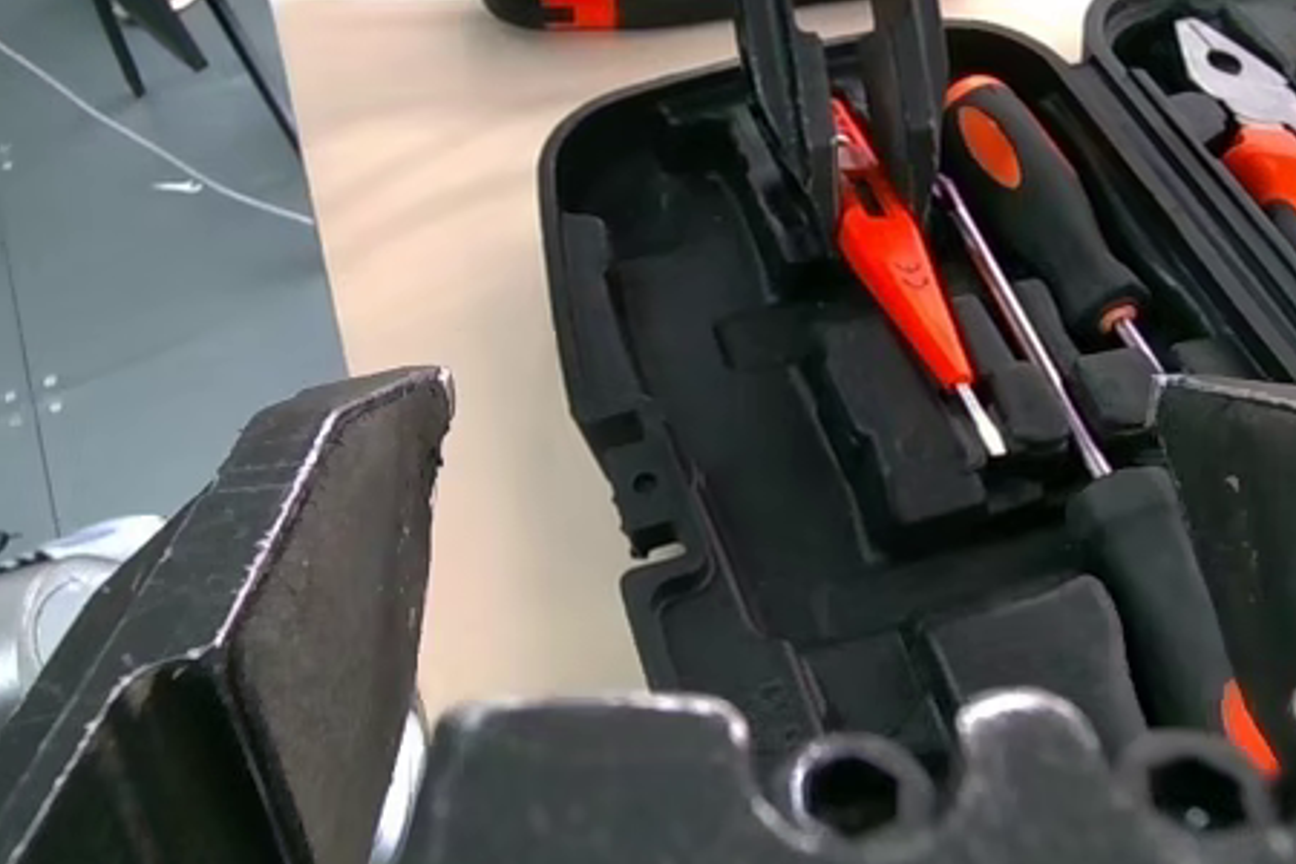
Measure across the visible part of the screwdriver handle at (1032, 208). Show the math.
Real span ≈ 2.4 cm
Endpoints: (995, 237), (1076, 177)
Apparent span = √((1076 − 995)² + (237 − 177)²) = 101 px
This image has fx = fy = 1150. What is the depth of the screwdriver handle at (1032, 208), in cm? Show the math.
Depth = focal length × real span / apparent span = 1150 × 2.4 / 101 = 27.3 cm
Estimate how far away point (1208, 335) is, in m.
0.244
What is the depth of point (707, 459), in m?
0.248
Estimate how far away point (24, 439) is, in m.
1.298
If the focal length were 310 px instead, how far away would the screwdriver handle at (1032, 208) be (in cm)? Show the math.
Depth = focal length × real span / apparent span = 310 × 2.4 / 101 = 7.4 cm
